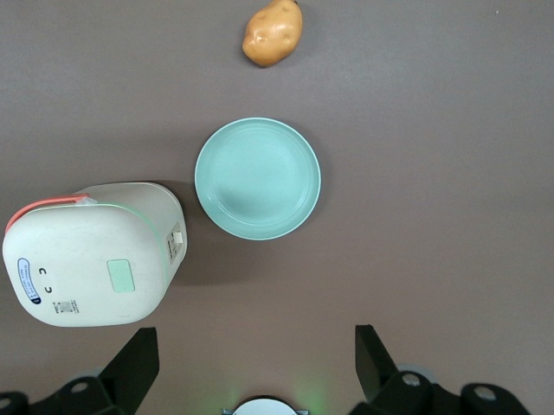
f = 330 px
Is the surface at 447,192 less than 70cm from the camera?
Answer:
Yes
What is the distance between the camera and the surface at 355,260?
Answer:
59.6cm
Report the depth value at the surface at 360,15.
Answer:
47.6cm
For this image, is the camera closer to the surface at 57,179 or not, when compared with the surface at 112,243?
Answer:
No
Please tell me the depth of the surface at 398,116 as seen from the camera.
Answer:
51.9cm
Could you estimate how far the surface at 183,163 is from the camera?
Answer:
54.3cm
